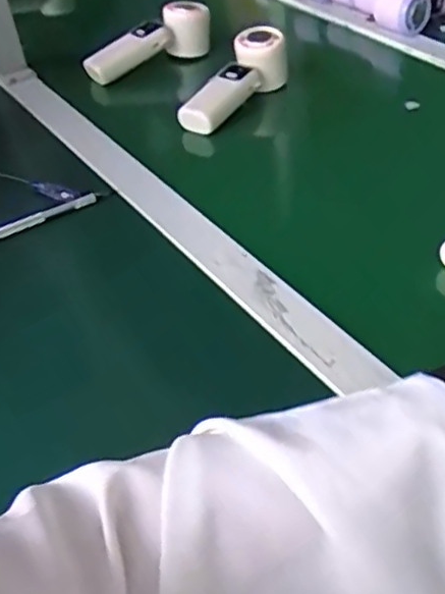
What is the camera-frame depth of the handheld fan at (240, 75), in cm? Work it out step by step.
Opposite edges: (280, 30), (199, 134)
Physical size parallel to the image plane ≈ 14.6 cm
Size in the image = sqrt((280 - 199)^2 + (134 - 30)^2) = 132 px
Focal length ≈ 650 px
Depth = focal length * physical size / size in the image = 650 * 14.6 / 132 = 71.9 cm
